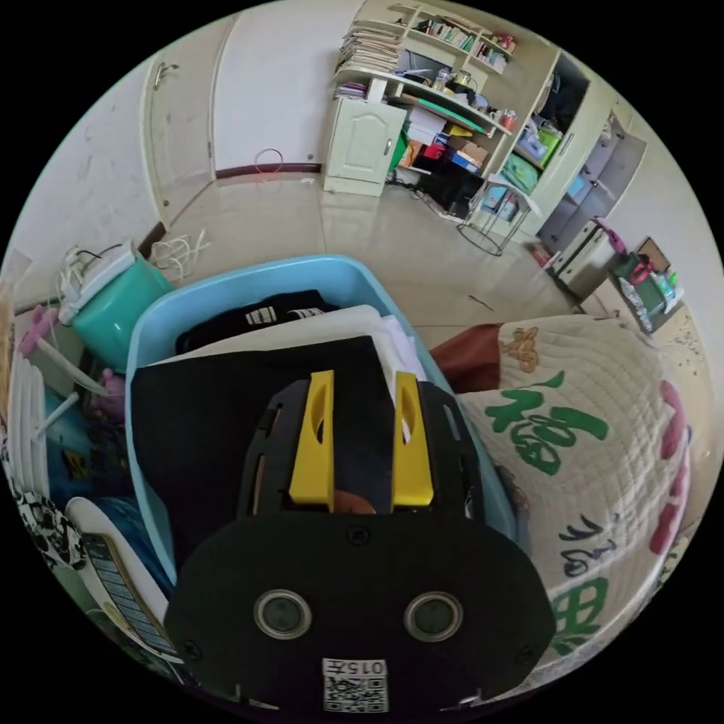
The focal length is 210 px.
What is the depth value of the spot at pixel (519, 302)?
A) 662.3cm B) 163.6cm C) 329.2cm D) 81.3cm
B)

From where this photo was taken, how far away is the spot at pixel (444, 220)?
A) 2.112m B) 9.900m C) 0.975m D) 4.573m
A)

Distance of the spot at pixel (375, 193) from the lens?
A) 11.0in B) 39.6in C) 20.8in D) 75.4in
D)

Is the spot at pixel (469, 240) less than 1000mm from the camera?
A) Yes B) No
B)

